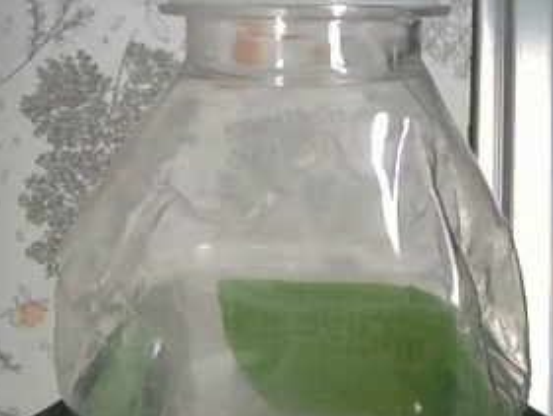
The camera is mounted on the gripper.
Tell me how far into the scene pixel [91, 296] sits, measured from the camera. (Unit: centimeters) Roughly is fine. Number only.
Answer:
9
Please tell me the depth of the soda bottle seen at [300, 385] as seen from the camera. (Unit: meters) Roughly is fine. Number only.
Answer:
0.08
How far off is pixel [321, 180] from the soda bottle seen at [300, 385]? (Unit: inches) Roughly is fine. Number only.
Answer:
1
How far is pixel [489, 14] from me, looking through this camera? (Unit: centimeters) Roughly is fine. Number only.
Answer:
41
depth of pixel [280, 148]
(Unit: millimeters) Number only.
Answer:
86
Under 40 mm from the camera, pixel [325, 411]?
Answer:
no
